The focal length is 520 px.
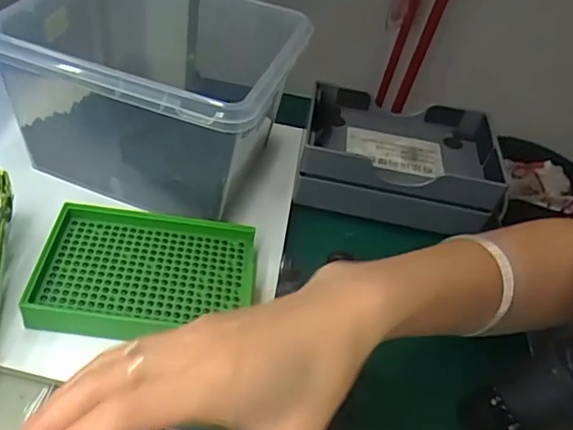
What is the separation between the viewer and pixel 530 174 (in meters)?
1.115

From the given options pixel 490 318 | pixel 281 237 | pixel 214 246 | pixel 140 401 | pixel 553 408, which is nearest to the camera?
pixel 140 401

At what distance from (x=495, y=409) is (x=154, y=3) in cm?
39.0

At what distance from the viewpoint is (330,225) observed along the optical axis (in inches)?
17.14

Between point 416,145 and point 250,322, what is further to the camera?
point 416,145

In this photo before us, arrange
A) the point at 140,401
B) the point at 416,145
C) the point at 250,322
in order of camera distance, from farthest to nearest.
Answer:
the point at 416,145
the point at 250,322
the point at 140,401

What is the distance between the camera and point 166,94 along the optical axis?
1.008ft

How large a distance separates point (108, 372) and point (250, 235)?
17.8 centimetres

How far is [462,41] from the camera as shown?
3.215ft

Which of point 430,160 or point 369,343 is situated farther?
point 430,160

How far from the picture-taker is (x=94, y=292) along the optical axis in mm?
322

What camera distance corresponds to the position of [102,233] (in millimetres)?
358

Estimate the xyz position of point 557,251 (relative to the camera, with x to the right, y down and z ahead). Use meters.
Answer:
(0.155, 0.021, 0.323)

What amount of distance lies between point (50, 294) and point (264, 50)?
12.00 inches

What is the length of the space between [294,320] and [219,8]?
31.7 cm

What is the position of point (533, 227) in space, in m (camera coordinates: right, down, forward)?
(0.154, 0.008, 0.350)

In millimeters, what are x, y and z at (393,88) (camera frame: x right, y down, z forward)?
(212, -253, 1086)

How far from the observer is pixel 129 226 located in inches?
14.33

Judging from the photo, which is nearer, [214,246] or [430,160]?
[214,246]

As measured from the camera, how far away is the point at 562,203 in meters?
1.112

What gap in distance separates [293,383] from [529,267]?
171 millimetres

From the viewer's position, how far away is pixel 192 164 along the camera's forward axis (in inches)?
14.97

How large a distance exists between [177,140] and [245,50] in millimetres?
175
